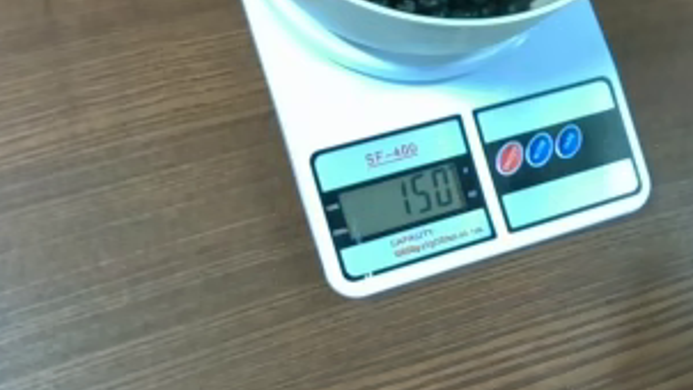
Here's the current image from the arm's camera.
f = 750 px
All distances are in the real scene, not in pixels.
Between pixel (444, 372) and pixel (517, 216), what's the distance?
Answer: Roughly 2.9 inches
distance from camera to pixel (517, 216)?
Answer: Roughly 12.4 inches
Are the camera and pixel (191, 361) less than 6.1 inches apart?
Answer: No
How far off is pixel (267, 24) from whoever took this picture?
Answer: Roughly 12.6 inches
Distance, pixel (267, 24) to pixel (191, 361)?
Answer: Roughly 5.6 inches
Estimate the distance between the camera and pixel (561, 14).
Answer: Roughly 13.1 inches
